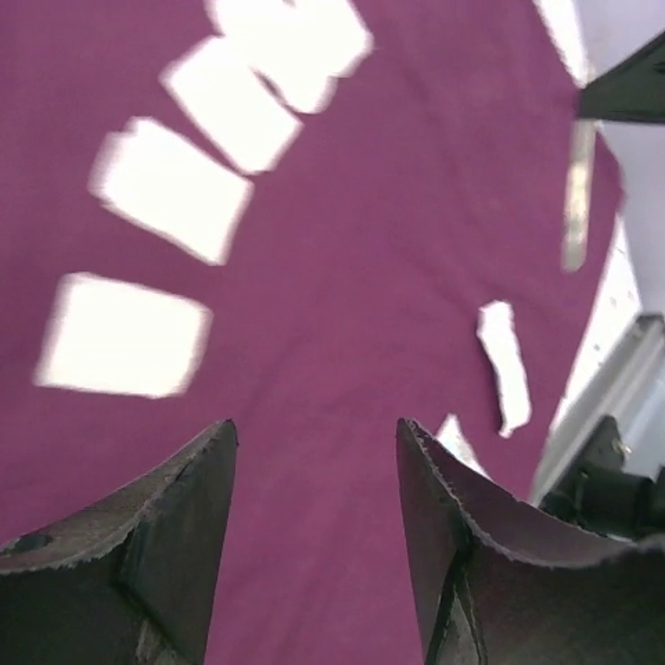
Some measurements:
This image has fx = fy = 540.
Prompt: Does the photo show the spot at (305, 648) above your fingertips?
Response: no

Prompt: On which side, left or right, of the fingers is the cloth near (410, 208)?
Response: right

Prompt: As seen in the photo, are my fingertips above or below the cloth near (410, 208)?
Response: below

